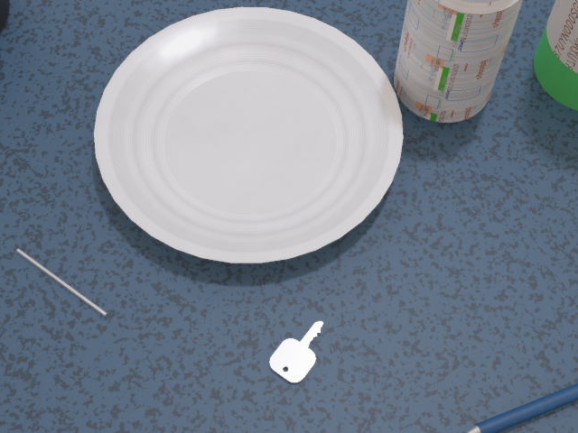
**Question:** What is the depth value of the key near (295,356) (centimetres)?
**Answer:** 59.8 cm

**Question:** I'd like the distance from the camera to pixel (119,107). (in centimetres)
**Answer:** 67.4 cm

**Question:** How far is the plate near (248,134) to pixel (130,231) (centimetres)?
**Answer:** 11.6 cm

**Question:** How far from the camera would you say pixel (236,253) is (centimetres)?
**Answer:** 61.4 cm

**Question:** Need depth of pixel (517,78) from the camera. (in centimetres)
**Answer:** 71.5 cm

